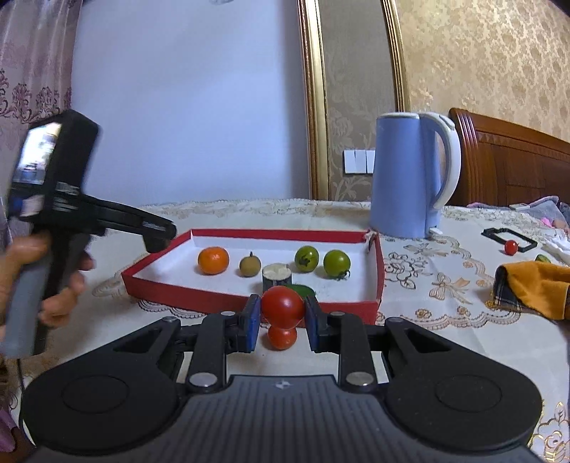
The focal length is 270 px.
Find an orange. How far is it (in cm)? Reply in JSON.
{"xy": [213, 260], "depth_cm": 35.4}
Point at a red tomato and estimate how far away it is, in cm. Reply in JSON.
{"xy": [283, 307], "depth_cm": 13.4}
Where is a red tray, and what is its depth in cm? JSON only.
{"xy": [200, 295], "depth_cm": 26.7}
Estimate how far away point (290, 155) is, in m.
1.058
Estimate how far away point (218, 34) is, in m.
0.888
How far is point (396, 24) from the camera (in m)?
0.754
